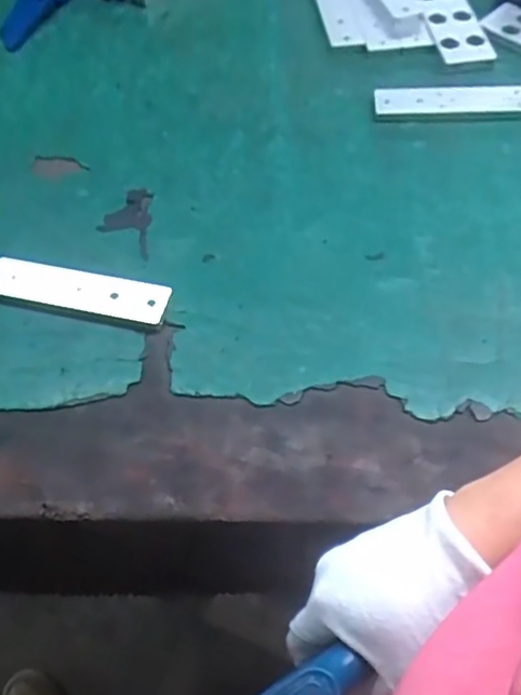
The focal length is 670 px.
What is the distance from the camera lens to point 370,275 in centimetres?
57.1

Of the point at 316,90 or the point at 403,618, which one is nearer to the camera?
the point at 403,618

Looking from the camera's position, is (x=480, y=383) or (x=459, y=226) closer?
(x=480, y=383)

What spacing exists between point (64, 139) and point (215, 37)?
226 mm

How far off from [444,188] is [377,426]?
258mm

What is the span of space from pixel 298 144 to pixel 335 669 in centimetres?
50.7

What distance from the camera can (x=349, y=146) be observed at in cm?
65.8

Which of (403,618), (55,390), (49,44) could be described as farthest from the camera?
(49,44)

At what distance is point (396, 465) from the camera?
47.2 cm

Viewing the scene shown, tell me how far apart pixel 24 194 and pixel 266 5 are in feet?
1.265

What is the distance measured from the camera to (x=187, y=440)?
48.6 centimetres

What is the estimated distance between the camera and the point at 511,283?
556 millimetres

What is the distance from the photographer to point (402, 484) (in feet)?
1.518

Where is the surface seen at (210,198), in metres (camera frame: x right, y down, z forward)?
(-0.046, -0.138, 0.625)

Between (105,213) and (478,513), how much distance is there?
1.430 ft

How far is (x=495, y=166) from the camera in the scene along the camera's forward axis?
2.064 feet

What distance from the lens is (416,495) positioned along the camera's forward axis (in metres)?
0.457

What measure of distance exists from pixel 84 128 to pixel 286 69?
225mm

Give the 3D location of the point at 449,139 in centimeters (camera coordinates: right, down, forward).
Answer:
(18.6, -20.4, 66.0)

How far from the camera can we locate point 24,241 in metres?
0.598

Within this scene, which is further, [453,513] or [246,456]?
[246,456]

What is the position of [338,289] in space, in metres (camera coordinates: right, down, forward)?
(0.066, -0.048, 0.559)

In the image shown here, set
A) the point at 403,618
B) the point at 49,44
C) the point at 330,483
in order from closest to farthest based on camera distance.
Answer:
the point at 403,618 → the point at 330,483 → the point at 49,44
